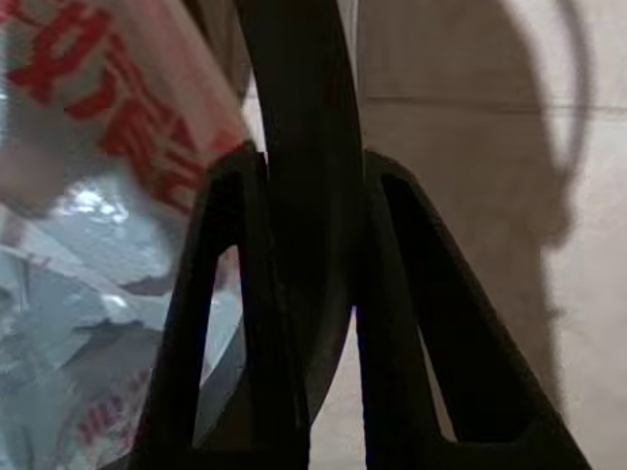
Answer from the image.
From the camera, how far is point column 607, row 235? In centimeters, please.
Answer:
55.5 cm.
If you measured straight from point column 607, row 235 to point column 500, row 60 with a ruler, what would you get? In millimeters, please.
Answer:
142 mm.
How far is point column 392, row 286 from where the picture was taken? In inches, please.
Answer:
4.1 in.
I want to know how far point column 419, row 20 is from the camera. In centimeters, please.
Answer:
46.9 cm.
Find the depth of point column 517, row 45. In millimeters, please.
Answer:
480 mm.
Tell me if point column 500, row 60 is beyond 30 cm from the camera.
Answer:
Yes.
